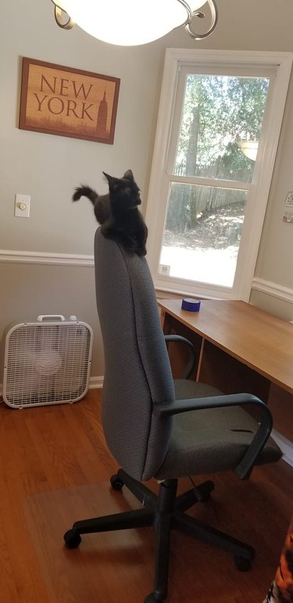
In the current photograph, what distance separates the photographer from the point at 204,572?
152cm

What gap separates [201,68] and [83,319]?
62.4 inches

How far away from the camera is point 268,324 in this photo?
2.07 m

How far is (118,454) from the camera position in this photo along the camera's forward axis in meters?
1.37

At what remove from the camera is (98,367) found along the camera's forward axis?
278 cm

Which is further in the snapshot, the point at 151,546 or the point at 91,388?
the point at 91,388

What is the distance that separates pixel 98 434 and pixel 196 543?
2.61ft

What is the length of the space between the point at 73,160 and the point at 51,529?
5.84 ft

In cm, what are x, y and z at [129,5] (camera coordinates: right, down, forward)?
(-4, -72, 108)

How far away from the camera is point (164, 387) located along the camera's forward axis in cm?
121

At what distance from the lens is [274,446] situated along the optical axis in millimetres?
1408

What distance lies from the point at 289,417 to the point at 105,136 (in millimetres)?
1722

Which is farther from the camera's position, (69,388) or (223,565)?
(69,388)

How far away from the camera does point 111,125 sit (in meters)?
2.43

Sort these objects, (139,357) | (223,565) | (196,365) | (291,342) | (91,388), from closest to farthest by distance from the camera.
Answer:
1. (139,357)
2. (223,565)
3. (291,342)
4. (196,365)
5. (91,388)

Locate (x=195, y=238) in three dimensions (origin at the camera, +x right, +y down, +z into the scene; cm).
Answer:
(30, -38, 267)

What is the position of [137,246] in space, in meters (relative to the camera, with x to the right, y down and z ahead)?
(-0.02, -0.15, 1.18)

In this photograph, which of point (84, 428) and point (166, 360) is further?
point (84, 428)

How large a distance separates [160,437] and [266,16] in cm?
221

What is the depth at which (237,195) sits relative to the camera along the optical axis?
2.53 metres

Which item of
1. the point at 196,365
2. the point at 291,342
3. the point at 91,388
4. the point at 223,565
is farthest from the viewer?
the point at 91,388

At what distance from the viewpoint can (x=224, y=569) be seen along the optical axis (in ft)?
5.06

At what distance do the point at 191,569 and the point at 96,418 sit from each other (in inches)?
41.3
